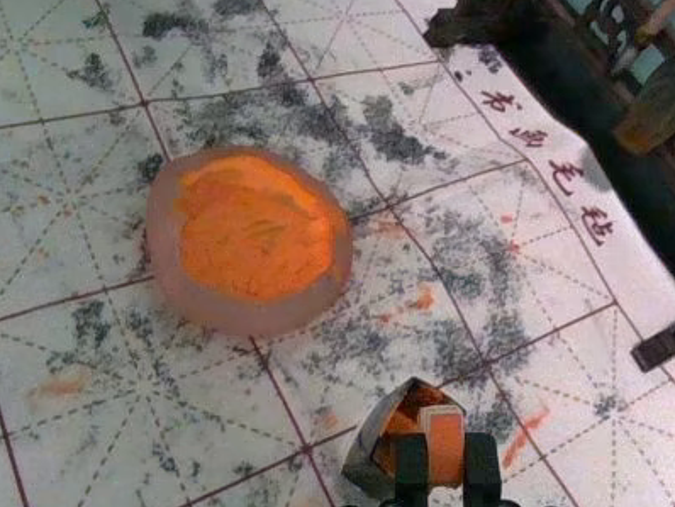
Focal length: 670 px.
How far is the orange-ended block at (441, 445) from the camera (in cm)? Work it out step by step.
Actual span: about 1.8 cm
Edge pixels: (441, 406), (441, 485)
Span in pixels = 485 - 406 = 79 px
Depth = focal length * actual span / span in pixels = 670 * 1.8 / 79 = 15.3 cm
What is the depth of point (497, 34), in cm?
47.0
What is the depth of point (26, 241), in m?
0.287
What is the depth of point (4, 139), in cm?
31.2
